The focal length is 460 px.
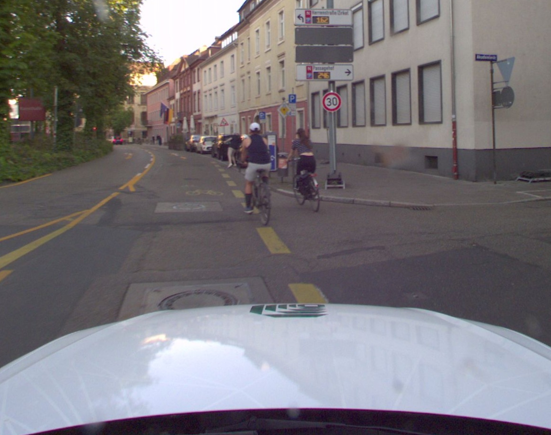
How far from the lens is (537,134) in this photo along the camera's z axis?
13.5 m

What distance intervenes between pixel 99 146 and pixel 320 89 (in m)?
17.9

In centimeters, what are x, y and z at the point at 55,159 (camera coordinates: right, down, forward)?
(-934, -248, 1951)

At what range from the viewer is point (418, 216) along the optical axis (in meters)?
8.64

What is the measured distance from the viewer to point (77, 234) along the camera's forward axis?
7134 millimetres

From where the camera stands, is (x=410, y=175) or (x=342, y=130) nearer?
(x=410, y=175)

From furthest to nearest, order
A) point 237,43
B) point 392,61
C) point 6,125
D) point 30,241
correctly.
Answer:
point 237,43 > point 392,61 > point 6,125 > point 30,241

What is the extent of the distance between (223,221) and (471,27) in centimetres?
984

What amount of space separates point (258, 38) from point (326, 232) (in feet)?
106

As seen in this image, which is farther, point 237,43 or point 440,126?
point 237,43

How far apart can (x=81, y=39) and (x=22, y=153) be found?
1052cm

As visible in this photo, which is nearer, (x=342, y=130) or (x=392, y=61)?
(x=392, y=61)

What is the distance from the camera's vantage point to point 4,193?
1146 cm

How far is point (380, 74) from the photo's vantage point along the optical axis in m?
18.1

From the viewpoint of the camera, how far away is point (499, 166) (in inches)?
530

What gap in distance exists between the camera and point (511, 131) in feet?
43.9

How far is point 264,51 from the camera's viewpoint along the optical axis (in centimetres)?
3403

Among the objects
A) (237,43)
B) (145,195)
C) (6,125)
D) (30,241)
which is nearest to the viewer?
(30,241)

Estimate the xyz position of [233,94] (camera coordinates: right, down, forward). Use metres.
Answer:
(-4.21, -12.27, 44.81)

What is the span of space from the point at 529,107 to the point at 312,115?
14.0 meters

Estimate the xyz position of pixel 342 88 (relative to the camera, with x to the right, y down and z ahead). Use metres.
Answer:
(3.35, -6.39, 22.20)

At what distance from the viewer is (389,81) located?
17.4 metres

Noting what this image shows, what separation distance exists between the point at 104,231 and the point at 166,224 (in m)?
1.02
